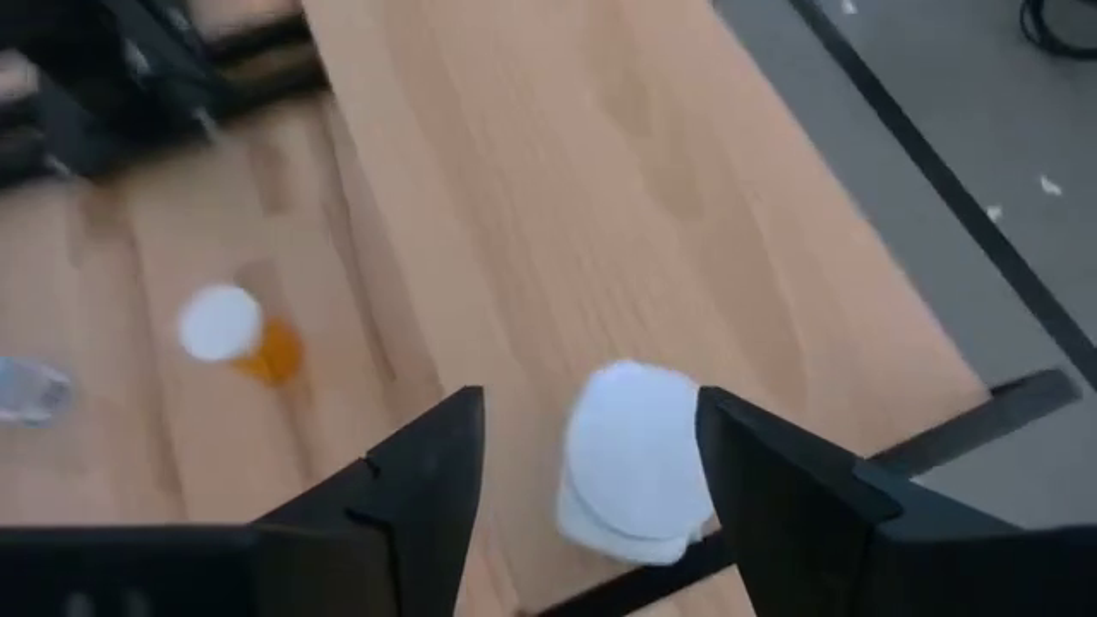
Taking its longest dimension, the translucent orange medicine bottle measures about 8 centimeters.
